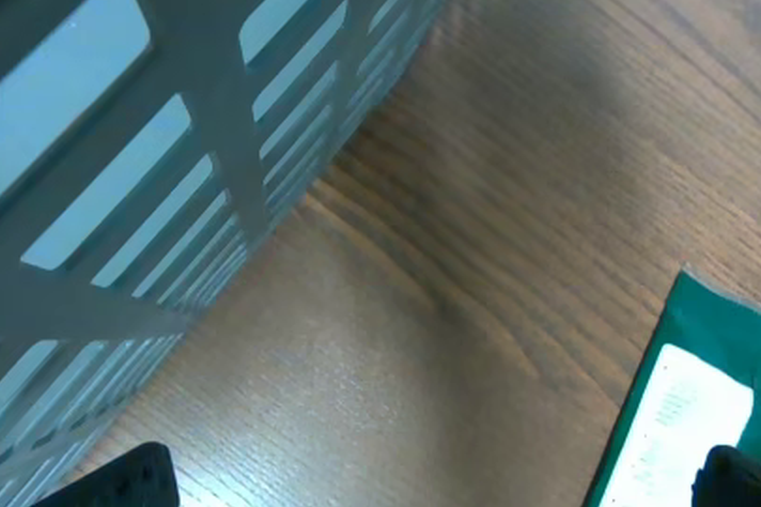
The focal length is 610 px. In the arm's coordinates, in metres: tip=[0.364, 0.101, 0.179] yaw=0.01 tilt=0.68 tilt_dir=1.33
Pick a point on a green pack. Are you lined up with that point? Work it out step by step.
Green pack: pixel (737, 385)
Where the gripper would land if it went straight down: (346, 419)
Error right in the image ≈ 0.192 m
Error up in the image ≈ 0.015 m
Image right, in the arm's axes = (cos(yaw), sin(yaw)) = (cos(0.01), sin(0.01)) = (1.000, 0.010)
Image up, in the arm's axes = (-sin(yaw), cos(yaw)) = (-0.010, 1.000)
Move = error right × image right + error up × image up = 0.192 × (1.000, 0.010) + 0.015 × (-0.010, 1.000) = (0.192, 0.017) m
New position = tip + move = (0.364, 0.101) + (0.192, 0.017) = (0.556, 0.118) m
Distance to move = √(0.192² + 0.017²) = 0.193 m
Lined up (within 0.02 m)? 0.193 ≥ 0.02, so no
